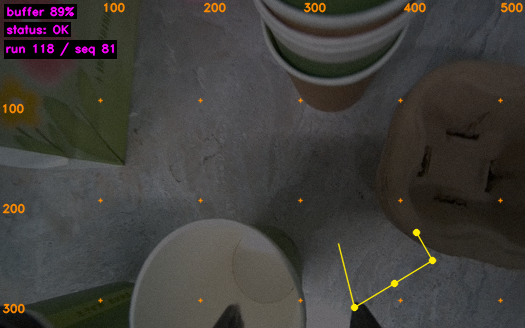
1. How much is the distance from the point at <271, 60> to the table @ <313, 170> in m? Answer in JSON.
{"answer_m": 0.109}
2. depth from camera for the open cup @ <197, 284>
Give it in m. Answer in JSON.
{"answer_m": 0.179}
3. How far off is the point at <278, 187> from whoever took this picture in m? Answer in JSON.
{"answer_m": 0.234}
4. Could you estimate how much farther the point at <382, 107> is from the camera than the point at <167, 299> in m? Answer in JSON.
{"answer_m": 0.067}
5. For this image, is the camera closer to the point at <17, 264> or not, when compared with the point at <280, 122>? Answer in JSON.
{"answer": false}
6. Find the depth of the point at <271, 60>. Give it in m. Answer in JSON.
{"answer_m": 0.252}
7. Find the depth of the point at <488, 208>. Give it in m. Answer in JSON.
{"answer_m": 0.154}
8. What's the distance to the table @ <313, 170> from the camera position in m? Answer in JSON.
{"answer_m": 0.228}
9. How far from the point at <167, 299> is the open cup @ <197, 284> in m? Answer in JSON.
{"answer_m": 0.029}
